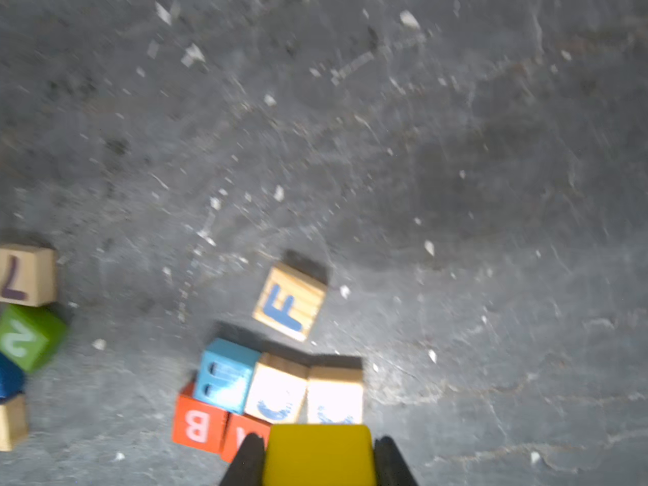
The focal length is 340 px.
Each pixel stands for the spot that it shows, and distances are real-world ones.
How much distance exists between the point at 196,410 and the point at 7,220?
157 mm

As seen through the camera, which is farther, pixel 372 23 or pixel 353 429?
pixel 372 23

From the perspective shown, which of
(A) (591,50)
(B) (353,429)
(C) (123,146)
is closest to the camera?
(B) (353,429)

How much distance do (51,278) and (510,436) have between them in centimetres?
28.2

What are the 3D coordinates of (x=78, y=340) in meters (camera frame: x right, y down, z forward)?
(-0.153, 0.057, 0.212)

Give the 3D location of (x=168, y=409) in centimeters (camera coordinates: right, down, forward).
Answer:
(-9.7, 9.8, 21.0)

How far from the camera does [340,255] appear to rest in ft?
0.615

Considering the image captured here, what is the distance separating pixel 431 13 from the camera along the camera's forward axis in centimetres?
16.9

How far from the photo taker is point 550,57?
16.5 centimetres

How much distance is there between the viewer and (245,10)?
17.8 centimetres

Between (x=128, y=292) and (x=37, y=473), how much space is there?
144 mm

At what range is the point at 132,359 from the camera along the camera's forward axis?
20.9 cm

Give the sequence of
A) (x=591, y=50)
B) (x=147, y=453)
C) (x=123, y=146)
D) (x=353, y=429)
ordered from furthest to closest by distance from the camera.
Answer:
(x=147, y=453) > (x=123, y=146) > (x=591, y=50) > (x=353, y=429)

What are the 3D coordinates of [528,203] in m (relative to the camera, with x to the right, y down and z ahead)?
(0.104, -0.019, 0.174)

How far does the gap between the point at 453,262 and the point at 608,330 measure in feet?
0.285

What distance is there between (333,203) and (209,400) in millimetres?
121

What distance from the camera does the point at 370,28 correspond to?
0.173 metres

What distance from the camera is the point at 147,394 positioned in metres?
0.211

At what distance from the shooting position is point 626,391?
0.587ft

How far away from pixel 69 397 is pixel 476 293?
0.844 feet

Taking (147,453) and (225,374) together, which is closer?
(225,374)

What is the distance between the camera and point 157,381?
209 mm

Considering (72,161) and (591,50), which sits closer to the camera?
(591,50)
